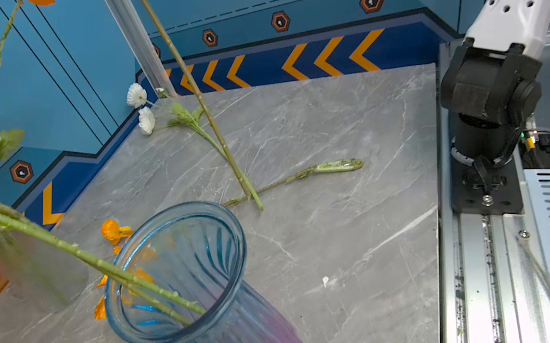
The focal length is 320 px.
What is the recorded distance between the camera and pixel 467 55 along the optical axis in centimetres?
39.3

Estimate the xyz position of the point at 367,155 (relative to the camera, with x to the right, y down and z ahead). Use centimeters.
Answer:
(14.5, -2.2, 54.6)

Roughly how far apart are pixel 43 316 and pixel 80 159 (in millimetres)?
375

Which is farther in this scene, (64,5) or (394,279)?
(64,5)

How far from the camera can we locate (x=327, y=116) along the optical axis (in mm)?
650

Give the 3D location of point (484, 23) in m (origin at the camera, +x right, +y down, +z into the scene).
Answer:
(0.219, -0.145, 0.380)

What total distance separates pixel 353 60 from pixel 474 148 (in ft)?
1.31

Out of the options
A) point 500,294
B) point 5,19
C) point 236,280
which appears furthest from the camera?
point 5,19

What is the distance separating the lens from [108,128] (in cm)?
82.4

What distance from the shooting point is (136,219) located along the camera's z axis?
0.59 m

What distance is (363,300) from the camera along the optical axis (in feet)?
1.26

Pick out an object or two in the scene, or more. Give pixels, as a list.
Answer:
- blue-and-purple glass vase [205,287]

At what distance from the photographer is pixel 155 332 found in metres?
0.20

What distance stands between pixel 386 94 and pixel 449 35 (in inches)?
7.27

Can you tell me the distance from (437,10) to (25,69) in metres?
0.83

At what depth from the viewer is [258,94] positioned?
30.76 inches

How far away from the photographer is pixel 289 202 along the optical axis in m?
0.52

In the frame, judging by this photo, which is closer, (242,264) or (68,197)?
(242,264)
